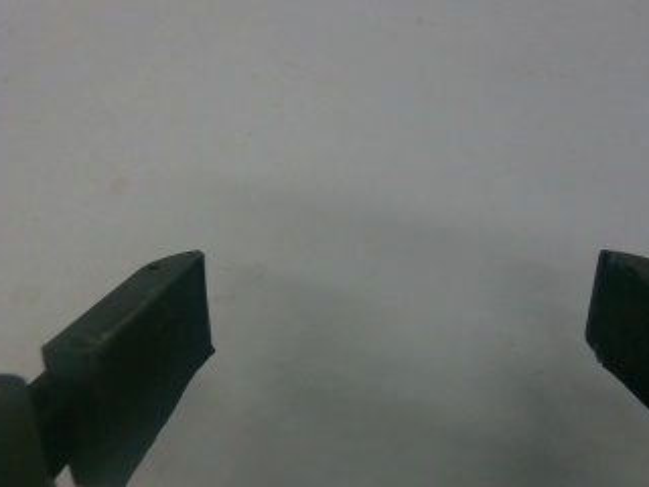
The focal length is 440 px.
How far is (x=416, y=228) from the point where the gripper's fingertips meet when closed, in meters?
0.028

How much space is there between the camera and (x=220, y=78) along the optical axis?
176mm

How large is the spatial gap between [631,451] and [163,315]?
10.9 cm

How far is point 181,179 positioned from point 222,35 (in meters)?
0.077

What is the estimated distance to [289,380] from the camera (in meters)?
0.115

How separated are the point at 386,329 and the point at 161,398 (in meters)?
0.061

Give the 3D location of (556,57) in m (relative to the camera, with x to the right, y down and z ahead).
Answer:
(0.092, -0.073, 0.167)

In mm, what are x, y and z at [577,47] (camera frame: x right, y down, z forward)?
(101, -79, 169)

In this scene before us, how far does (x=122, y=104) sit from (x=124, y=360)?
135 millimetres

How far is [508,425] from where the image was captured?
0.342 ft

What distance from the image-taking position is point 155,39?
0.192m

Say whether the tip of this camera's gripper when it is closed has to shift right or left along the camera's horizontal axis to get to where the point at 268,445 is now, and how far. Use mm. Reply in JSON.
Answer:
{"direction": "left", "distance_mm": 30}

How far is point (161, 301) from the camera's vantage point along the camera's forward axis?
76mm

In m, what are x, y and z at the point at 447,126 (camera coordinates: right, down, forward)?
(0.044, -0.041, 0.154)

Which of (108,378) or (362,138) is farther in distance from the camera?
(362,138)

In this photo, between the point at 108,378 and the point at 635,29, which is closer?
the point at 108,378

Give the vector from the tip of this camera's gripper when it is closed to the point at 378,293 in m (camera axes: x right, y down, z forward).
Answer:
(-0.002, 0.008, 0.013)

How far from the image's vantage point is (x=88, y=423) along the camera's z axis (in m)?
0.063

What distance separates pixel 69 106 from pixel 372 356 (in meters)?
0.149

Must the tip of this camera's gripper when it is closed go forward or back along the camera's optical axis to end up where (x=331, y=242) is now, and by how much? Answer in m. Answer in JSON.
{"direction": "forward", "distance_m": 0.023}

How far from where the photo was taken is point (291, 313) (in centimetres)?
12.4

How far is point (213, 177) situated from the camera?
0.151 meters

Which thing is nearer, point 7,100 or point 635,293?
point 635,293

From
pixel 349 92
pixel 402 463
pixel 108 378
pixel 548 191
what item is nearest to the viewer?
pixel 108 378

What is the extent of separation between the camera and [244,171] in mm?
151

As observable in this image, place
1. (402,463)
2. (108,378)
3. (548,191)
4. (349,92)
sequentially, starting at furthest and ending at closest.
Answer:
(349,92)
(548,191)
(402,463)
(108,378)

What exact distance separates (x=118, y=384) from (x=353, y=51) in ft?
0.506
